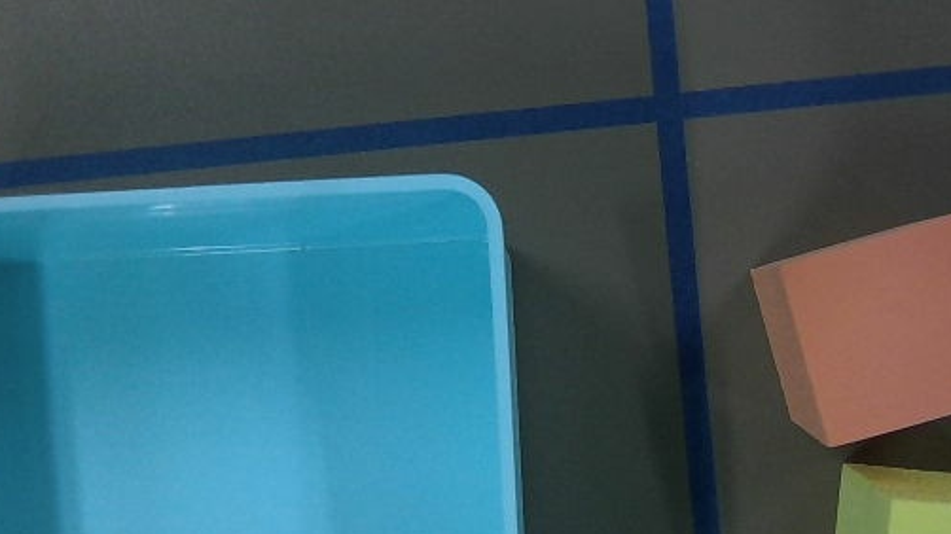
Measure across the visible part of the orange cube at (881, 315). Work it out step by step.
Real span ≈ 6.0 cm
Edge pixels: (860, 240), (911, 424)
Span in pixels = √((911 - 860)² + (424 - 240)²) = 191 px
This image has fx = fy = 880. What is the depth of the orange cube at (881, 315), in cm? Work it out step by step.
Depth = focal length · real span / span in pixels = 880 · 6.0 / 191 = 27.6 cm
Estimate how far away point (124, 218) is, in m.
0.267
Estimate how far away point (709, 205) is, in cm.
33.3
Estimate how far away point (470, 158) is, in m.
0.336
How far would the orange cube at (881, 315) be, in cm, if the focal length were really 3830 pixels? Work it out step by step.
Depth = focal length · real span / span in pixels = 3830 · 6.0 / 191 = 120.3 cm
